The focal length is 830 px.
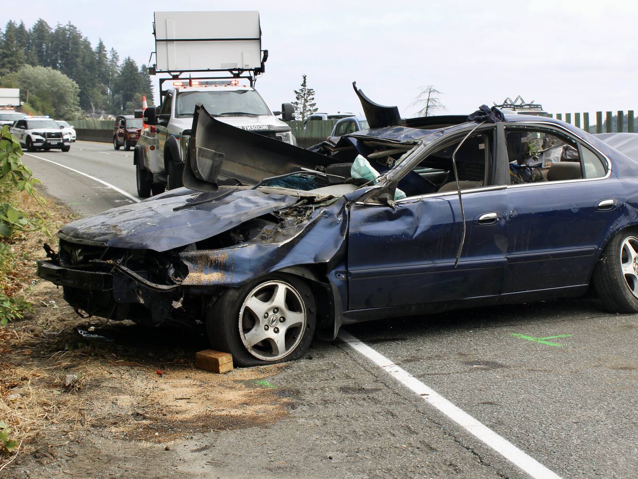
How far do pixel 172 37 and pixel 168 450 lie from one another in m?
15.0

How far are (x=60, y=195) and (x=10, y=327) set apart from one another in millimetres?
11650

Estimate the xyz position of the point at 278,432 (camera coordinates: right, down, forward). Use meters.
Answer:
(-0.21, 0.99, 4.30)

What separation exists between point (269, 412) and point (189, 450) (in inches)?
23.6

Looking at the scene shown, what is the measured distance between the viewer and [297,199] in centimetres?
572

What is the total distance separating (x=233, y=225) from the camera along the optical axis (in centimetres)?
532

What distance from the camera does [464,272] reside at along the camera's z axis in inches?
233

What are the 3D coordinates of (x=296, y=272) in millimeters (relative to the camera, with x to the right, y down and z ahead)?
(-142, 213, 5398)

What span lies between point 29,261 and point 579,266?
5.98 m

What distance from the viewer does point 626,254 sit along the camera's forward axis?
6.54 metres

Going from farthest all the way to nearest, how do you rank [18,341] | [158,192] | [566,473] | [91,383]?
[158,192] > [18,341] > [91,383] > [566,473]

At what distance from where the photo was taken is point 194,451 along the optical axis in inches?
161

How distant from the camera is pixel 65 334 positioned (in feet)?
20.4

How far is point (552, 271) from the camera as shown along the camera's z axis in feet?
20.5

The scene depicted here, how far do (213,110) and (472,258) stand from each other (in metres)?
9.91

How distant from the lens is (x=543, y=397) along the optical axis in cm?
473

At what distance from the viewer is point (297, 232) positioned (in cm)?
541

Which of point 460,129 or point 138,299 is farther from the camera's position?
point 460,129

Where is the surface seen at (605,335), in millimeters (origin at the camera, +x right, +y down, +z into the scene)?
(2110, 709, 6013)

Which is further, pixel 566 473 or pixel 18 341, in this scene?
pixel 18 341

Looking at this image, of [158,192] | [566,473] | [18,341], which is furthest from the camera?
[158,192]

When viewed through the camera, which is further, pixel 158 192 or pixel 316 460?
pixel 158 192

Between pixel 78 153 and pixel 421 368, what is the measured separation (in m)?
34.7
